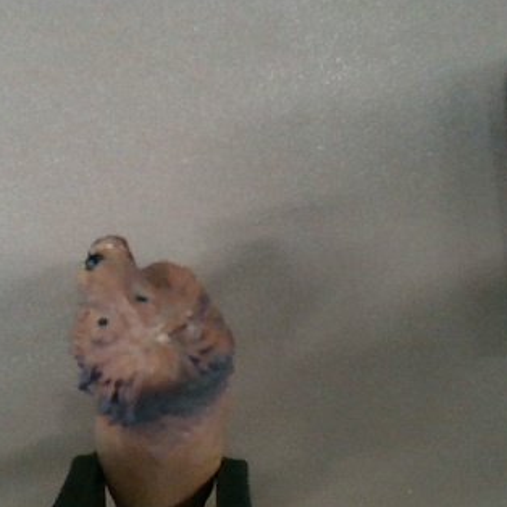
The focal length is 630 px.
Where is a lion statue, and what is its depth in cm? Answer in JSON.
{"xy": [152, 377], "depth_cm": 11.5}
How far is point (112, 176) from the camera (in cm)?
17.5
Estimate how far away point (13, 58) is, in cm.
16.8
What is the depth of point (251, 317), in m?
0.18
